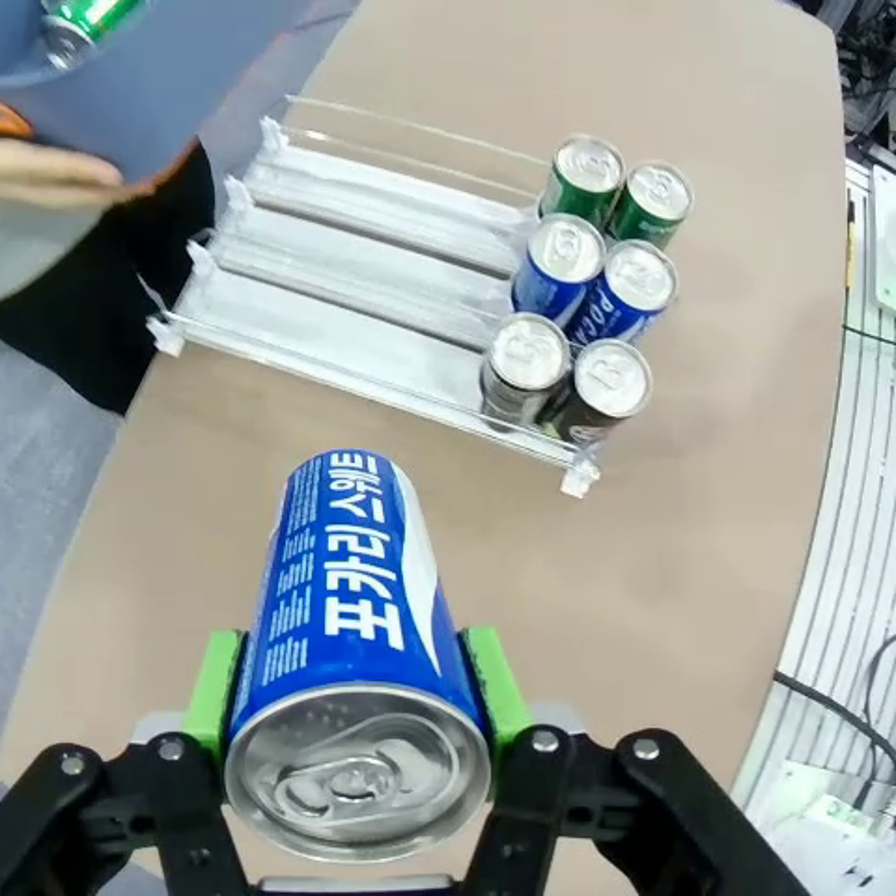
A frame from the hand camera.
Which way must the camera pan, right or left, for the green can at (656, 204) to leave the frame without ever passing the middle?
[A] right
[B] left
[B]
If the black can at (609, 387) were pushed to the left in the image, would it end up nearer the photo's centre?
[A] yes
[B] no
[A]
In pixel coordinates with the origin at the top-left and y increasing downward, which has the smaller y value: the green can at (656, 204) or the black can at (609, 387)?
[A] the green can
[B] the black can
[A]
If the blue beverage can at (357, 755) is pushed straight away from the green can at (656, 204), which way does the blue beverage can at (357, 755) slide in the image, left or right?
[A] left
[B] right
[A]
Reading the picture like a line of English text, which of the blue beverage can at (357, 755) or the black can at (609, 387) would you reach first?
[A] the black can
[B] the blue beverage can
[B]
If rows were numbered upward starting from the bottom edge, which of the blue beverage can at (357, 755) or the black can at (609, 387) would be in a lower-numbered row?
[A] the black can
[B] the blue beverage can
[B]
